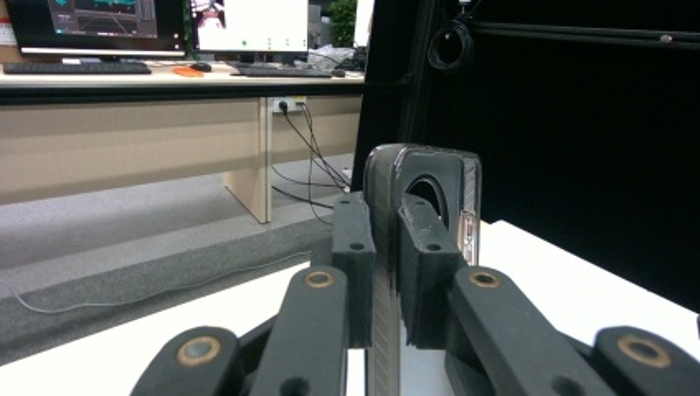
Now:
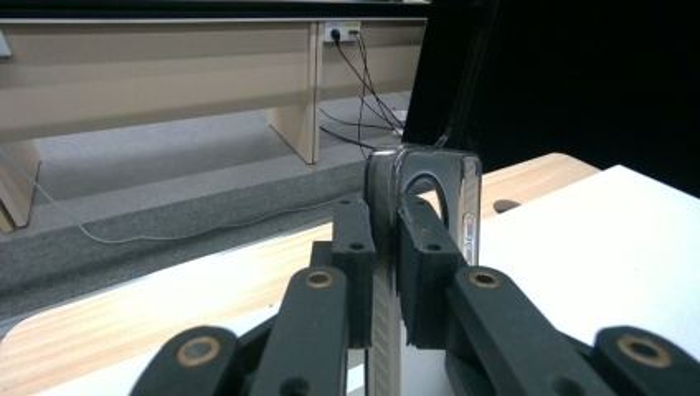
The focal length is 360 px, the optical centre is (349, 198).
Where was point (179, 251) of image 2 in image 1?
[125, 317]
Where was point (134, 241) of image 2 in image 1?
[77, 309]
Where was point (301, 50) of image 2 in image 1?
[252, 119]
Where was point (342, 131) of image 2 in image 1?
[295, 190]
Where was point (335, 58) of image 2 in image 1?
[284, 126]
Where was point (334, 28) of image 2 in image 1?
[282, 101]
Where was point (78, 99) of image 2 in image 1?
[27, 169]
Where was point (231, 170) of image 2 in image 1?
[185, 232]
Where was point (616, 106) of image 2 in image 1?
[521, 166]
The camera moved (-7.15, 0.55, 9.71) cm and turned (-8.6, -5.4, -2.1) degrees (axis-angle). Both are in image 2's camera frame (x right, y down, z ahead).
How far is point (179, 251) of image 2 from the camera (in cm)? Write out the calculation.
In image 1: (125, 317)
Lens distortion: small
Corrected for the turn = (125, 317) rotated by (8.6, 5.4, 2.1) degrees = (173, 248)
Disparity in x = 173 - 179 = -6 px, too small to triangulate
Estimated depth ≈ 129.3 cm
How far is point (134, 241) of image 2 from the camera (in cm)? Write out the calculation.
In image 1: (77, 309)
Lens distortion: small
Corrected for the turn = (77, 309) rotated by (8.6, 5.4, 2.1) degrees = (132, 239)
Disparity in x = 132 - 134 = -2 px, too small to triangulate
Estimated depth ≈ 131.7 cm
